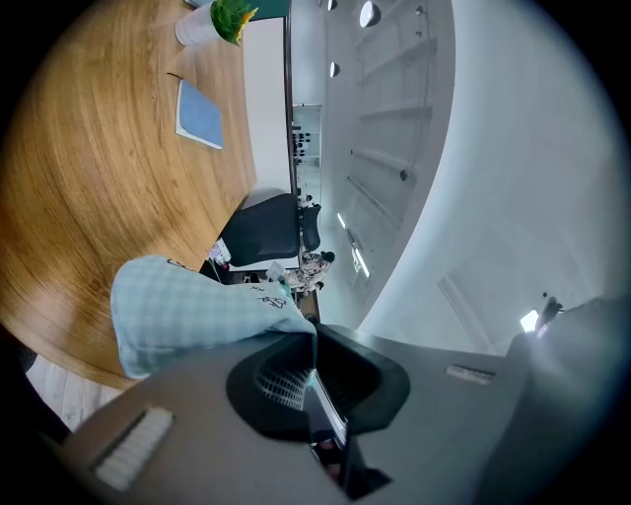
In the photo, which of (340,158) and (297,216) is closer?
(297,216)

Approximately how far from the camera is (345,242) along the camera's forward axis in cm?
561.6

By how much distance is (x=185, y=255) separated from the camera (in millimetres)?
270

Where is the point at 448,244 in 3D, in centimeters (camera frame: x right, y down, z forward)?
(187.4, -7.9, 168.0)

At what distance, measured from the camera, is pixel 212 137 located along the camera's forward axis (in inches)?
12.80

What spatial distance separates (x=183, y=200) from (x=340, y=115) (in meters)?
5.981

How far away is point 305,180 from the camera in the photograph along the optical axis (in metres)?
5.908

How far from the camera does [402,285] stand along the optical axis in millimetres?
2138

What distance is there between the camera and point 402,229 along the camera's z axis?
61.84 inches

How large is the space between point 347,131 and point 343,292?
573.4 centimetres

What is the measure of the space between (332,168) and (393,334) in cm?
612.2

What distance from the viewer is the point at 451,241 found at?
1642 millimetres

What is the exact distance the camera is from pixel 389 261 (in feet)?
6.224

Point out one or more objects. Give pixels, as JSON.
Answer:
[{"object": "cloth", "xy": [188, 314]}]

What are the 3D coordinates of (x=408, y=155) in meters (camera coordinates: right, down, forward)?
(2.003, -2.024, 2.552)

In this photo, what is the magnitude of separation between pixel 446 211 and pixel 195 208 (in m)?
2.029

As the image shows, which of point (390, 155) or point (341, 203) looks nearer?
point (390, 155)

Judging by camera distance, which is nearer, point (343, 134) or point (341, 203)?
point (343, 134)
